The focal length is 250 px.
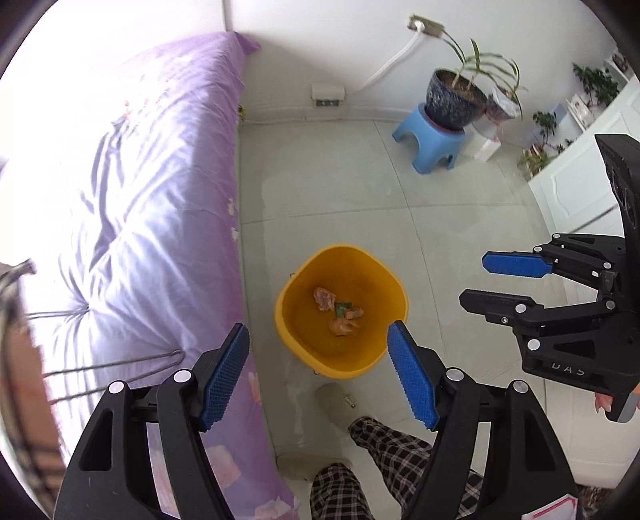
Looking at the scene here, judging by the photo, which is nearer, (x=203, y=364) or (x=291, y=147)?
(x=203, y=364)

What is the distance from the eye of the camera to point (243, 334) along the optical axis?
0.358 ft

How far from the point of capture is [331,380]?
0.71 meters

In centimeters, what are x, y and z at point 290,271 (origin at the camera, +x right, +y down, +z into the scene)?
(-9.2, 2.7, 80.6)

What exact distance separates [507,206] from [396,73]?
884 millimetres

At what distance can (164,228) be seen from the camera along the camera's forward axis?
12.00 inches

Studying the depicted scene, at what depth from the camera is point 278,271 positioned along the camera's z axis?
801 millimetres

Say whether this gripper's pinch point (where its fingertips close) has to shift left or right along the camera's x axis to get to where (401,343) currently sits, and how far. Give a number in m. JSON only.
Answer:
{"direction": "right", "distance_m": 0.036}

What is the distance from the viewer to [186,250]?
1.013 feet

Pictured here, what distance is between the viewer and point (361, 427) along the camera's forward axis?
0.57 meters

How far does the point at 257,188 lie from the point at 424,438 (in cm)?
112.6

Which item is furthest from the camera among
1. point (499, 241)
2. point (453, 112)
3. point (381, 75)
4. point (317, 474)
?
point (499, 241)

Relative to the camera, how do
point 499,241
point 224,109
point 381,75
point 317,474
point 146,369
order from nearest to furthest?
1. point 146,369
2. point 224,109
3. point 317,474
4. point 381,75
5. point 499,241

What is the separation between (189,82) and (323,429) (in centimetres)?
105.0

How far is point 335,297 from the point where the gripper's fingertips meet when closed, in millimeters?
496

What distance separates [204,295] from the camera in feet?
1.03

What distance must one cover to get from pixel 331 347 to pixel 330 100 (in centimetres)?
98.7

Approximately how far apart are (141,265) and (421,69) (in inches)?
48.16

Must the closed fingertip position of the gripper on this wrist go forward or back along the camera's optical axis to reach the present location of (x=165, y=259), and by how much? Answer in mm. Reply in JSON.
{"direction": "forward", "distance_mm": 164}

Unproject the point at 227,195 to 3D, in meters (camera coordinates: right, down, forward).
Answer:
(-0.169, -0.125, 0.420)

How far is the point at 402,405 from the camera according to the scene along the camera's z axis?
701 millimetres

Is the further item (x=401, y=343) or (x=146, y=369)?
(x=146, y=369)

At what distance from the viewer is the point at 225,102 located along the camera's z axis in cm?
46.1

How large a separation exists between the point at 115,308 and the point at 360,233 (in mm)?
773

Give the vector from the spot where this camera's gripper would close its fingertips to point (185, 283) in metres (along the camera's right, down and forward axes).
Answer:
(-0.178, -0.007, 0.166)

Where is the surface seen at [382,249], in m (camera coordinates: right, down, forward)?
(0.227, -0.049, 0.859)

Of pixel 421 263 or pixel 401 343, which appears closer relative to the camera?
pixel 401 343
